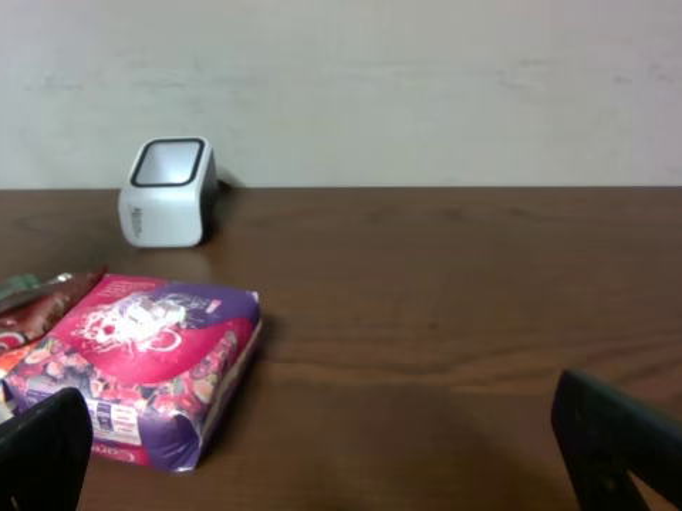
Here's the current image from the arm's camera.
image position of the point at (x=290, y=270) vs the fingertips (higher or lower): higher
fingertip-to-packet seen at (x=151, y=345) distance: 204mm
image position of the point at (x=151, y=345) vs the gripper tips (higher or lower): higher
